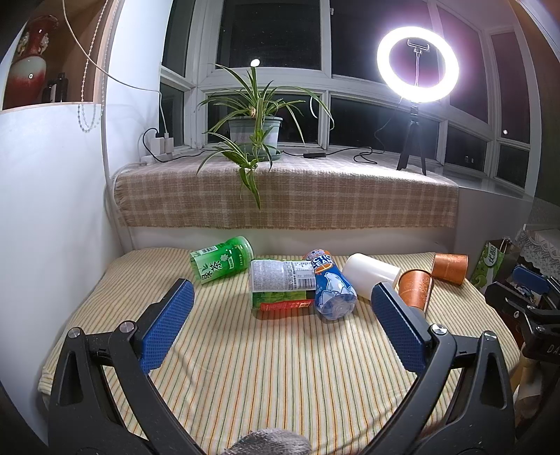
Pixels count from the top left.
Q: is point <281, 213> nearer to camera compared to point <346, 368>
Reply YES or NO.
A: NO
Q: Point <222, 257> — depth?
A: 38.8 cm
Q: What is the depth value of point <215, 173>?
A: 42.9 cm
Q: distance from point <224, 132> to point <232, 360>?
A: 117.6 cm
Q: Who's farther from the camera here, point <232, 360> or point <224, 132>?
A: point <224, 132>
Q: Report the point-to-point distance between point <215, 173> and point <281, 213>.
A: 16.7 cm
